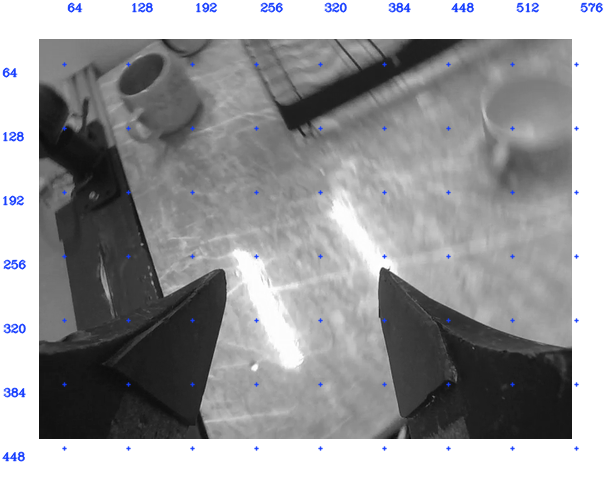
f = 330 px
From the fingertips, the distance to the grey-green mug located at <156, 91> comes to 43.6 cm.
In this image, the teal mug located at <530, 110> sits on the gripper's right.
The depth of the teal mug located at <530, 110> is 34.9 cm.
